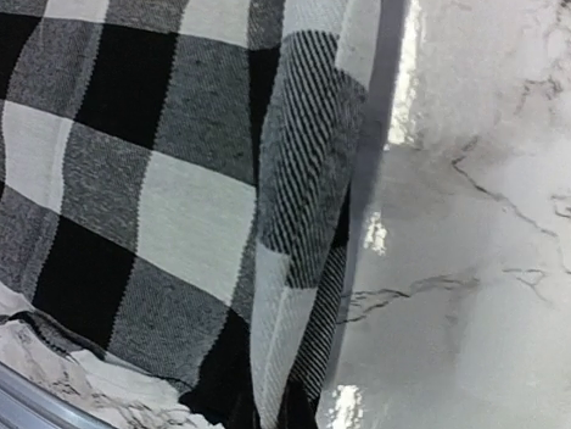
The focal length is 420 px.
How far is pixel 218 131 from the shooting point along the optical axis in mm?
128

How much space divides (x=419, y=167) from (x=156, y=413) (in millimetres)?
134

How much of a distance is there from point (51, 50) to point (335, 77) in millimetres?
129

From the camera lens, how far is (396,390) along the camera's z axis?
4.82 inches

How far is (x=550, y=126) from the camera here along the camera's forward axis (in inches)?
4.04

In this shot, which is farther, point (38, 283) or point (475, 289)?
point (38, 283)

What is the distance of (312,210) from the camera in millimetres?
81

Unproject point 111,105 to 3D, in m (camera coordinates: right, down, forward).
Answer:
(-0.062, -0.039, 0.138)

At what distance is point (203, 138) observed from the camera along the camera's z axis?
0.425 ft

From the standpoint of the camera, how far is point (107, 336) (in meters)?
0.147

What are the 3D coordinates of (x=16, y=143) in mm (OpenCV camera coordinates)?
(-115, -30, 152)

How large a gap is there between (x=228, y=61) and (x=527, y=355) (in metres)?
0.130

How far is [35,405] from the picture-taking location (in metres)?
0.177

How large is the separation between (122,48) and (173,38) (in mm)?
22

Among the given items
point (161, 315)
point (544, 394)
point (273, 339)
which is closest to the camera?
point (273, 339)

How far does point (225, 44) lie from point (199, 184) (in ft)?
0.149

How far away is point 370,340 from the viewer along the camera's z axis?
0.405 feet

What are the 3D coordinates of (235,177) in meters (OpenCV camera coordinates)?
(-0.015, -0.011, 0.128)

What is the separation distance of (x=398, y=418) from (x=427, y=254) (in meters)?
0.055

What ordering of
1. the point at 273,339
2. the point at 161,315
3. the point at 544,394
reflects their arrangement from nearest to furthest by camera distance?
the point at 273,339 < the point at 544,394 < the point at 161,315

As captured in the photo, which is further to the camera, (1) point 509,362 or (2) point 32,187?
(2) point 32,187

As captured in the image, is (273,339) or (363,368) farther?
(363,368)

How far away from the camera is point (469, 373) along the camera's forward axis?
11.5 cm
